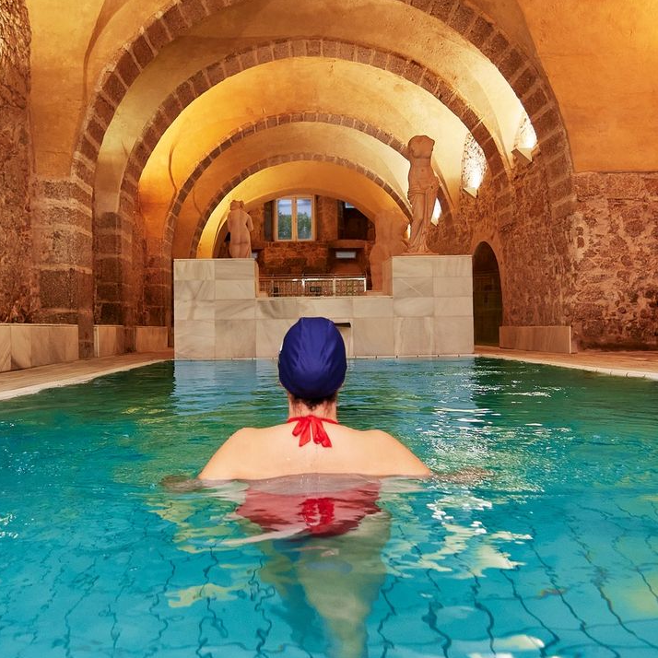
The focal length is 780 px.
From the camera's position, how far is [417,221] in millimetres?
12736

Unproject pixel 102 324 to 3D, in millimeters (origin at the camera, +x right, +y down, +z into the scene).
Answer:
(-4148, -85, 14277)

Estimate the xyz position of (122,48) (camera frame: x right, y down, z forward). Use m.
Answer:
(-3.13, -4.24, 11.48)

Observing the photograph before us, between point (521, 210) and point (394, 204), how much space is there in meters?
10.1

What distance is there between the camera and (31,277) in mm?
11086

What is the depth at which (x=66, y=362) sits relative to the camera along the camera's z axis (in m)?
11.3

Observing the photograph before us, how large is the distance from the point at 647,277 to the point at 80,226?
8573 millimetres

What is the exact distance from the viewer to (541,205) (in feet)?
43.4

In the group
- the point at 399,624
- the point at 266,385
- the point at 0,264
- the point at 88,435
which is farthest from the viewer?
the point at 0,264

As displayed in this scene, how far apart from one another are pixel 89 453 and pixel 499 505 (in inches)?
77.0

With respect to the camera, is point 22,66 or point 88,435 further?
point 22,66

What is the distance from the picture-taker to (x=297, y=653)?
4.83ft

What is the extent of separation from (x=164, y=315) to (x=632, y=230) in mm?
11636

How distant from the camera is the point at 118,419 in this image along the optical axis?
190 inches

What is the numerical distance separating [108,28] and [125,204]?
14.3 ft

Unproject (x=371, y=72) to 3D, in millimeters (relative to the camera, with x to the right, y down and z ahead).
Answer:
(956, -5724, 17070)

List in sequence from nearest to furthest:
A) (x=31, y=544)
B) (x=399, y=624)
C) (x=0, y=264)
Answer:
(x=399, y=624) < (x=31, y=544) < (x=0, y=264)

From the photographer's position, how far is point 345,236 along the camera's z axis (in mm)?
36267

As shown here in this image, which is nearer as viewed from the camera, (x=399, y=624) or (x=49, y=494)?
(x=399, y=624)

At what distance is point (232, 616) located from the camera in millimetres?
1655

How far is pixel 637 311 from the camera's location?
12.0 m

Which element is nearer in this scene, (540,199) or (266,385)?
(266,385)

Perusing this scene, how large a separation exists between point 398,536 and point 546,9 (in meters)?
10.6
